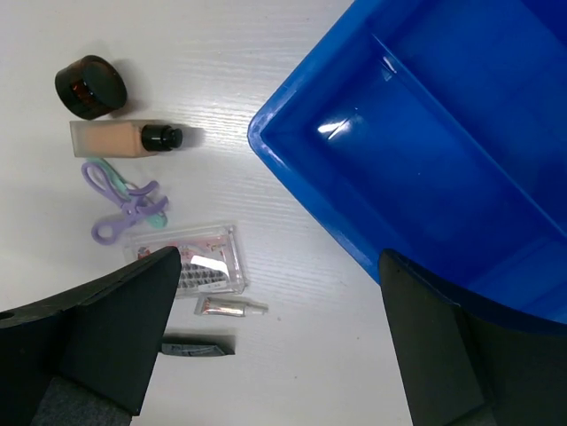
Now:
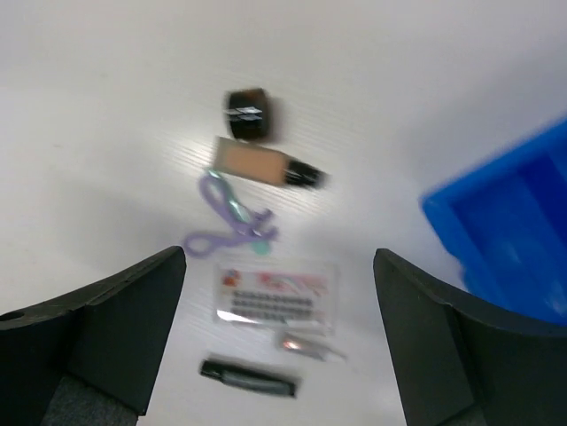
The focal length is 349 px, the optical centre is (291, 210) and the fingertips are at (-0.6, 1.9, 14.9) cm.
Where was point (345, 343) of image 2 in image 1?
[260, 295]
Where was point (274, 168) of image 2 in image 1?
[128, 139]
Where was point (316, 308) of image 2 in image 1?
[225, 267]
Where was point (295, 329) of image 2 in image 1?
[212, 292]
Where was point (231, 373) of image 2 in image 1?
[168, 345]
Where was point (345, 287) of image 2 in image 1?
[244, 241]
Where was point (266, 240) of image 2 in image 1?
[159, 212]
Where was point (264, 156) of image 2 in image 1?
[116, 130]
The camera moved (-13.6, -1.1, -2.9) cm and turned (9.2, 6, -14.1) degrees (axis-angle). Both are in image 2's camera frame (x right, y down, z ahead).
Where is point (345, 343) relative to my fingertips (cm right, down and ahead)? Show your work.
Match in image 1: (260, 295)
Lens distortion: small
With the camera's turn undone = (260, 295) rotated by (-9.2, -6, 14.1) degrees = (192, 343)
Parallax in x = 192 - 345 = -153 px
Pixels from centre = 192 - 291 = -99 px
Depth = (focal length × move right - pixels from centre × move ahead) / parallax = (349 × (-13.6) - (-99) × (-2.9)) / (-153) = (-4746.4 - 287.1) / (-153) = -5033.5 / (-153) = 32.9 cm
Right of the camera = (x - centre x) × depth / focal length = (345 - 291) × 32.9 / 349 = 5.1 cm
Down from the camera = (y - centre y) × depth / focal length = (343 - 210) × 32.9 / 349 = 12.5 cm
Offset = (right, down, depth) - fingertips = (5.1, 12.5, 32.9) - (-0.6, 1.9, 14.9) = (5.7, 10.6, 18.0) cm
Between the fingers? no
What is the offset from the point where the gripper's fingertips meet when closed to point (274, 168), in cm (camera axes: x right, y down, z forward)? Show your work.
Match in image 1: (128, 139)
Lens distortion: small
With the camera's turn undone = (128, 139) rotated by (-9.2, -6, 14.1) degrees = (103, 151)
Parallax in x = 103 - 274 = -171 px
Pixels from centre = 103 - 291 = -188 px
Depth = (focal length × move right - pixels from centre × move ahead) / parallax = (349 × (-13.6) - (-188) × (-2.9)) / (-171) = (-4746.4 - 545.2) / (-171) = -5291.6 / (-171) = 30.9 cm
Right of the camera = (x - centre x) × depth / focal length = (274 - 291) × 30.9 / 349 = -1.5 cm
Down from the camera = (y - centre y) × depth / focal length = (168 - 210) × 30.9 / 349 = -3.7 cm
Offset = (right, down, depth) - fingertips = (-1.5, -3.7, 30.9) - (-0.6, 1.9, 14.9) = (-0.9, -5.6, 16.0) cm
Between the fingers? no
